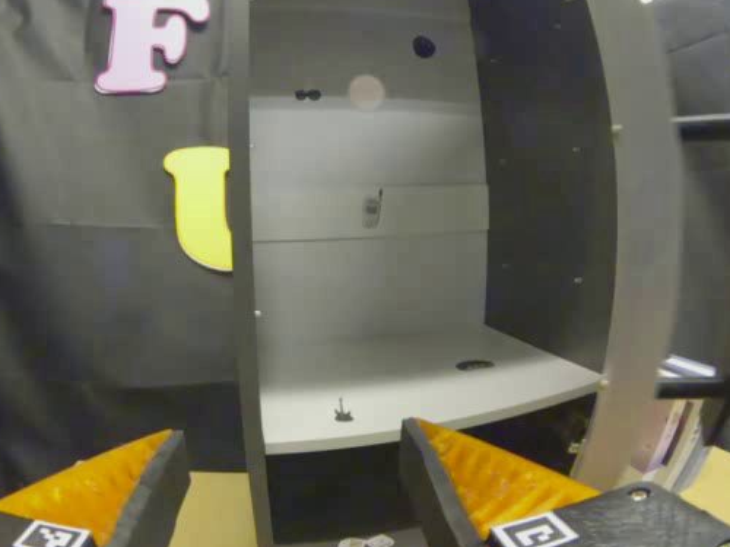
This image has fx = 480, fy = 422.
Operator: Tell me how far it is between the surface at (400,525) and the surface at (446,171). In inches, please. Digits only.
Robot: 18.9
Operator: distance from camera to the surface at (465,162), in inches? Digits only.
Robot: 23.4
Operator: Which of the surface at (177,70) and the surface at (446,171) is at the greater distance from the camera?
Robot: surface at (177,70)
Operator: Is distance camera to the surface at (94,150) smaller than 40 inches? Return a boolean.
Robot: True
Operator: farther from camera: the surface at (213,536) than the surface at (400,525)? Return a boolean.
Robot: True
